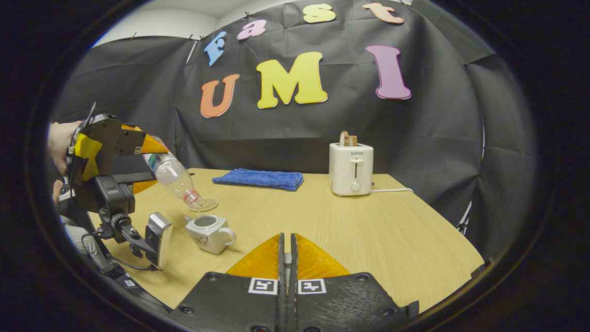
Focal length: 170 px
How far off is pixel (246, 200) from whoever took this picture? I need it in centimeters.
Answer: 45.8 centimeters.
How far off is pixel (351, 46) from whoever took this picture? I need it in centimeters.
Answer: 50.7 centimeters.
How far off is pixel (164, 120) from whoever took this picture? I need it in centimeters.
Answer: 84.7 centimeters.
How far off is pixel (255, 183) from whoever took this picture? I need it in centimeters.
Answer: 58.3 centimeters.
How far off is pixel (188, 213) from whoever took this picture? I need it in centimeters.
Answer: 35.0 centimeters.
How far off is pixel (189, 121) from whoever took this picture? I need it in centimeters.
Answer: 86.8 centimeters.
